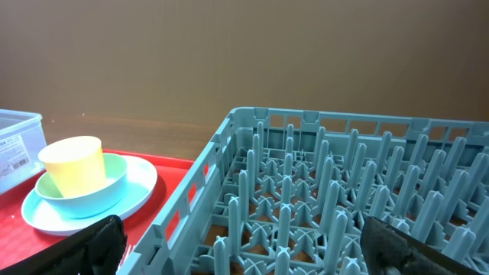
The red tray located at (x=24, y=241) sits thirty-seven centimetres from the gripper's fingertips.
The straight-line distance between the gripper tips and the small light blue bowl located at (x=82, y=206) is thirty-one centimetres.
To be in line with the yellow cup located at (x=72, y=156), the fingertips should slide twenty-three centimetres to the left.
